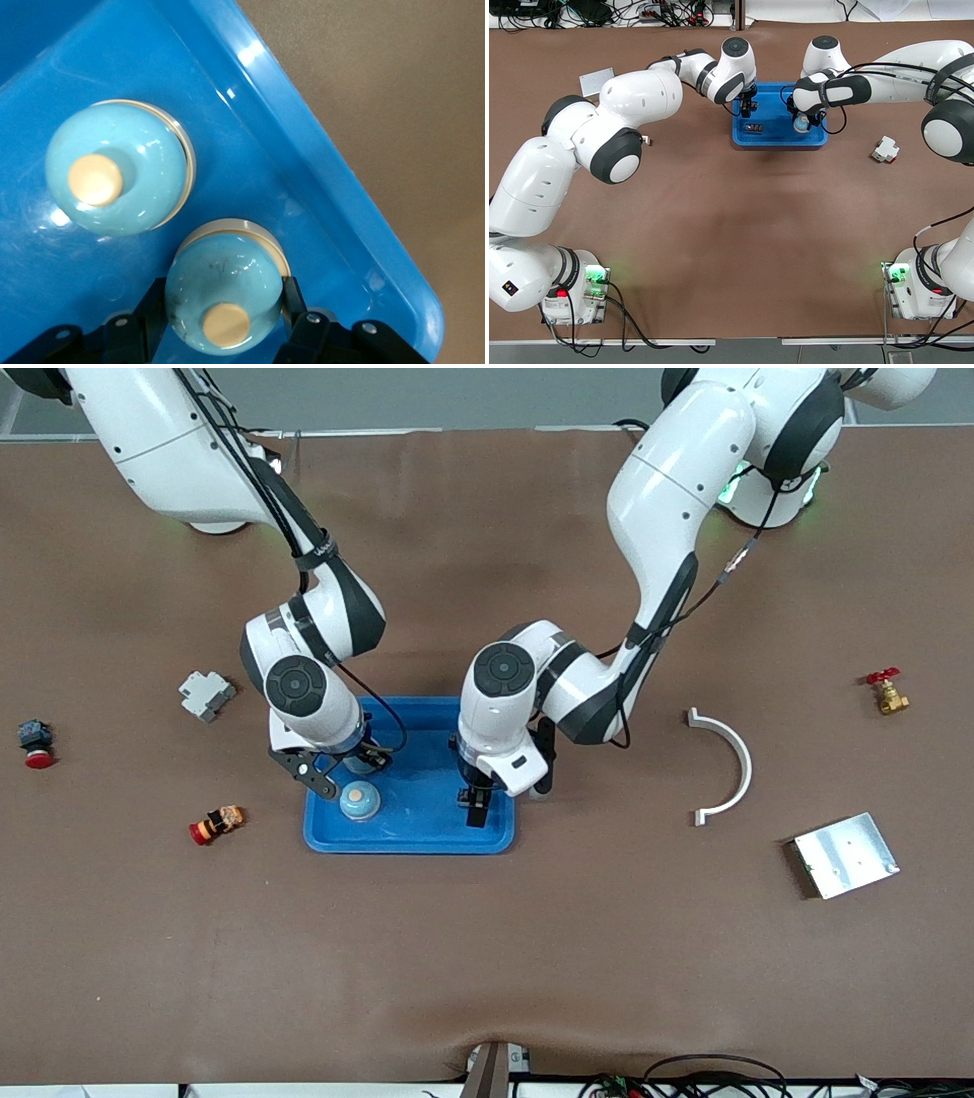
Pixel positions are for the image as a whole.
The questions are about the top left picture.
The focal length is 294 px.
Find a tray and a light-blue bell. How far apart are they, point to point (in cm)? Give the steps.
Tray: pixel (341, 220), depth ≈ 13.4 cm
Light-blue bell: pixel (225, 298), depth ≈ 12.2 cm
Gap in the image plane ≈ 6.1 cm
Depth gap = 13.4 - 12.2 = 1.2 cm
Straight-line distance = √(gap in the image plane² + depth gap²) = √(6.1² + 1.2²) = 6.2 cm
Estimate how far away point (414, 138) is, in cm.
15.9
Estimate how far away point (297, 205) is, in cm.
15.8
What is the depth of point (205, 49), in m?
0.13
